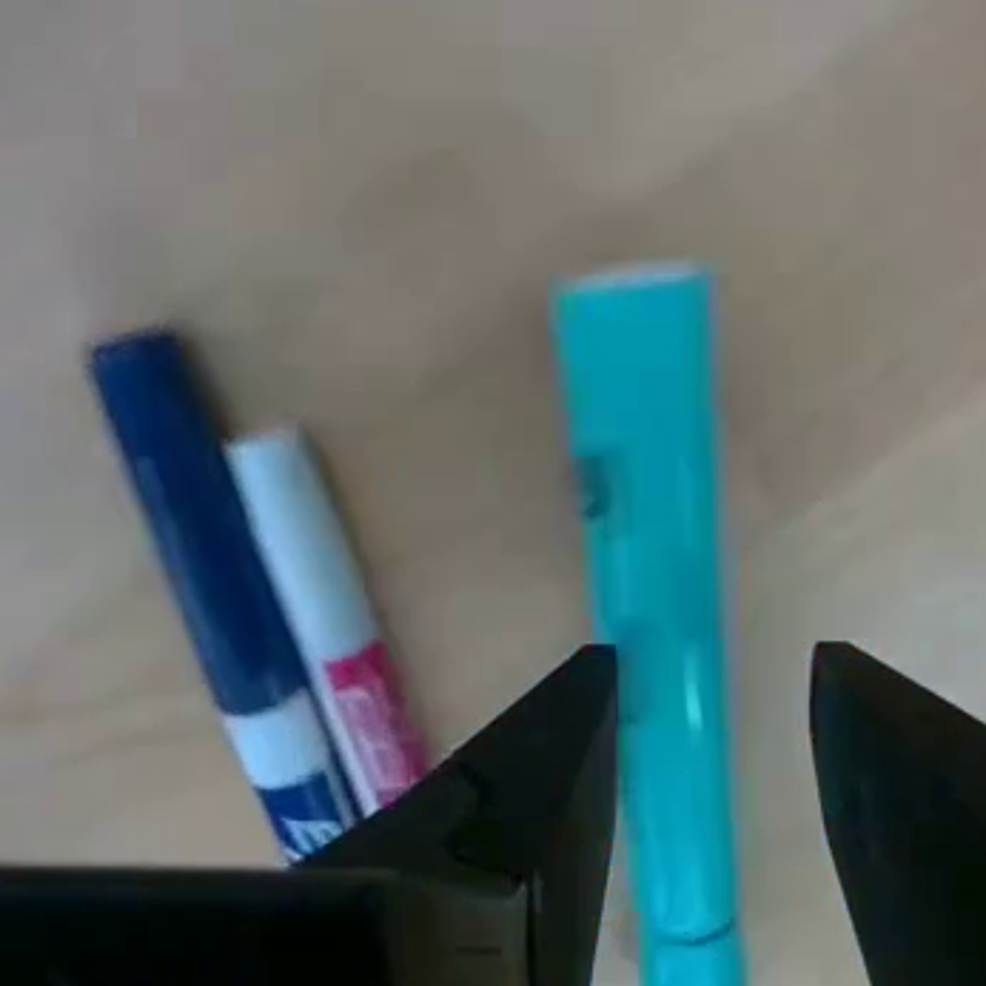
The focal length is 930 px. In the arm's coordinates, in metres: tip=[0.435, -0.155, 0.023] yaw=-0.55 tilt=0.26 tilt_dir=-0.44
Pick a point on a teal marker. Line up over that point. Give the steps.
Teal marker: pixel (645, 616)
Spot straight below the gripper: (657, 642)
Error right in the image ≈ -0.001 m
Error up in the image ≈ 0.004 m
Image right, in the arm's axes = (cos(yaw), sin(yaw)) = (cos(-0.55), sin(-0.55)) = (0.853, -0.523)
Image up, in the arm's axes = (-sin(yaw), cos(yaw)) = (0.523, 0.853)
Move = error right · image right + error up · image up = -0.001 · (0.853, -0.523) + 0.004 · (0.523, 0.853) = (0.001, 0.004) m
New position = tip + move = (0.435, -0.155) + (0.001, 0.004) = (0.436, -0.151) m
Distance to move = √(0.001² + 0.004²) = 0.004 m
Already lined up (within 0.02 m)? 0.004 < 0.02, so yes
